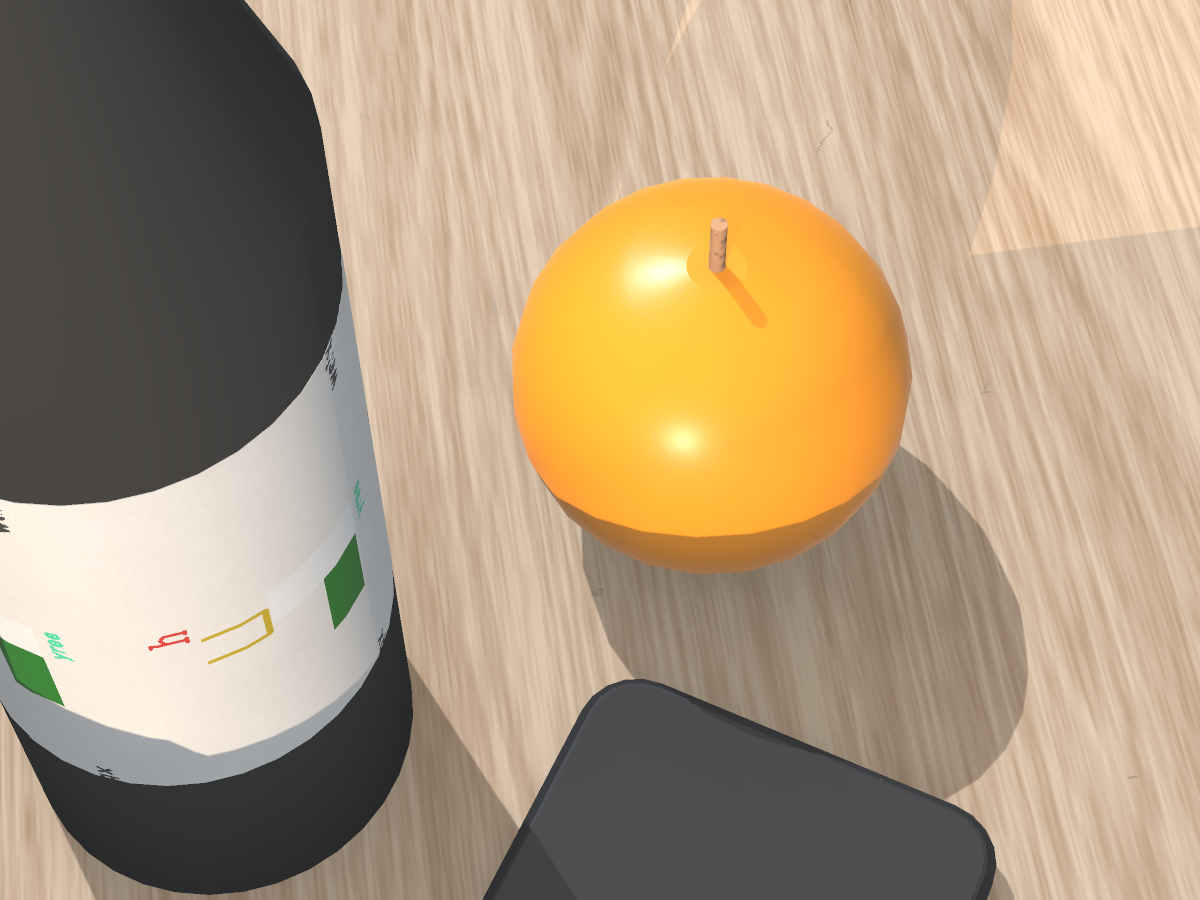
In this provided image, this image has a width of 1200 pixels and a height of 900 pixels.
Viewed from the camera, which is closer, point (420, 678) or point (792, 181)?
point (420, 678)

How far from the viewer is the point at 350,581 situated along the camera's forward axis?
1.045ft

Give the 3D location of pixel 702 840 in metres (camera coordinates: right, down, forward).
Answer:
(0.015, 0.059, 0.361)

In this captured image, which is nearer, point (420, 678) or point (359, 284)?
point (420, 678)

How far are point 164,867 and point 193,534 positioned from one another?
96 millimetres

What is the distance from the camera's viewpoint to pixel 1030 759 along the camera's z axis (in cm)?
37.7

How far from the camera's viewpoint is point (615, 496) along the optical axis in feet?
1.185

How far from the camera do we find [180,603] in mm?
291

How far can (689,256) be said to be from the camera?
358 millimetres

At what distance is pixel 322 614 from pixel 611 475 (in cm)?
6.1

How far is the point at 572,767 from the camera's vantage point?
14.49 inches

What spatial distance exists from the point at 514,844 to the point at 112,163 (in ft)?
0.516

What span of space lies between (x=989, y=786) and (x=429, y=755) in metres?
0.088

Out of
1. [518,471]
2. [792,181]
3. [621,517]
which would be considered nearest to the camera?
[621,517]

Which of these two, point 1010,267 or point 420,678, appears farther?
point 1010,267

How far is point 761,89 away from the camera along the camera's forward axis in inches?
17.78

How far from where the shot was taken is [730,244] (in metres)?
0.359

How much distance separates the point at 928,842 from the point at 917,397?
0.087 meters

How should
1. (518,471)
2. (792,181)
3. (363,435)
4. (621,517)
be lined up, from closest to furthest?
(363,435) → (621,517) → (518,471) → (792,181)

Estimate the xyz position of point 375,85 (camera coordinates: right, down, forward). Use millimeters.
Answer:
(-42, -69, 453)

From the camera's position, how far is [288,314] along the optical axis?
26.5 centimetres

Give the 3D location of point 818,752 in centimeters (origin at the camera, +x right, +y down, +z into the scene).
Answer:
(3.4, 4.7, 37.0)
